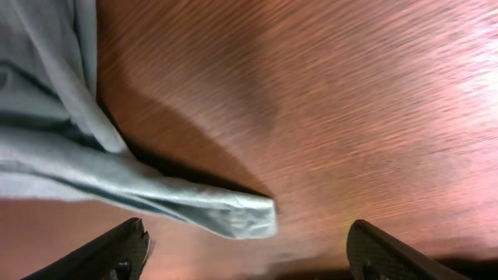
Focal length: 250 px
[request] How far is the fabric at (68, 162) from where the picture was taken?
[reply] About 15.9 centimetres.
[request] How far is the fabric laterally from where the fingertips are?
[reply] Something like 11.4 centimetres left.
